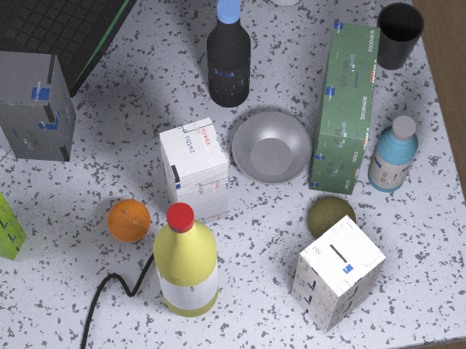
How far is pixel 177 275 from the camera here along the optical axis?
1.200 meters

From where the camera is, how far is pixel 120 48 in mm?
1531

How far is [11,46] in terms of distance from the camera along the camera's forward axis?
1.518m

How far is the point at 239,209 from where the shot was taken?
4.705ft

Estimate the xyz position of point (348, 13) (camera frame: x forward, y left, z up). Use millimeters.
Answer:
(1554, -176, 246)

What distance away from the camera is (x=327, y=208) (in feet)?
4.479

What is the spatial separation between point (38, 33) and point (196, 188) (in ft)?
1.345

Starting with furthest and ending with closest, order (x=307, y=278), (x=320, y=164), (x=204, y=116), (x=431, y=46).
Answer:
(x=431, y=46) > (x=204, y=116) > (x=320, y=164) > (x=307, y=278)

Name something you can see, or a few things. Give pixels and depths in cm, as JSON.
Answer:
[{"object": "bottle", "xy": [393, 155], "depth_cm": 133.1}]

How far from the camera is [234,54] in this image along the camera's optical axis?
1.357 m

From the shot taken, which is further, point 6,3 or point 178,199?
point 6,3

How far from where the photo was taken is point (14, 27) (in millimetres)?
1530

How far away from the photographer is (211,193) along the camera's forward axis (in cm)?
132.2

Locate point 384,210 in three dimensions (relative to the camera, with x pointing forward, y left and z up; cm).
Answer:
(143.3, -21.3, -5.1)

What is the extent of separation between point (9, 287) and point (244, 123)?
0.397 metres

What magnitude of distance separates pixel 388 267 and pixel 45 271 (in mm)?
472

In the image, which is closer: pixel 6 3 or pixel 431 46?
pixel 6 3

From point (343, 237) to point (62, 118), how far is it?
430mm
